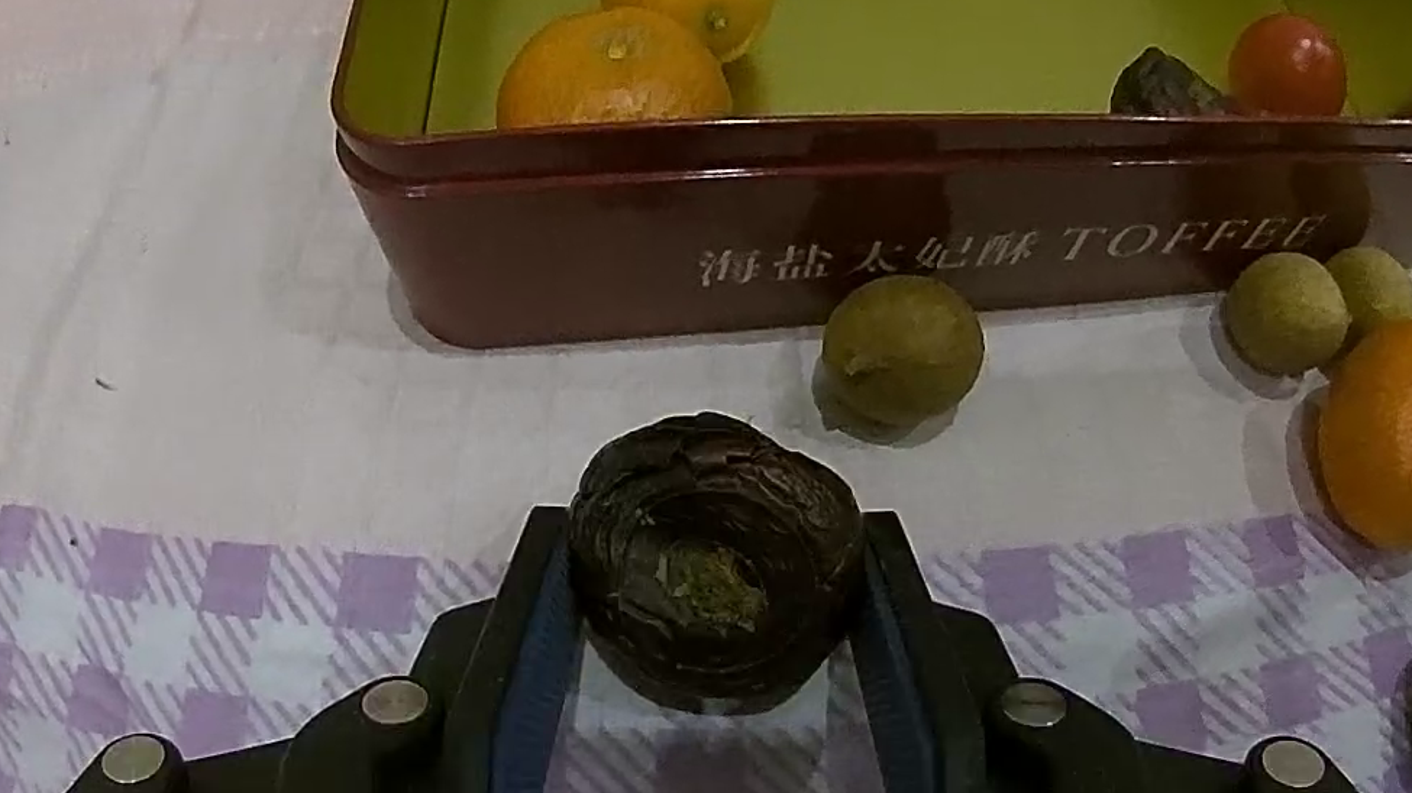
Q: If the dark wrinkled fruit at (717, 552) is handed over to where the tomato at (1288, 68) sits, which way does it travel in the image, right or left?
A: Right
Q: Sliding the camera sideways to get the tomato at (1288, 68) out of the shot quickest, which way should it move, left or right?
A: Left
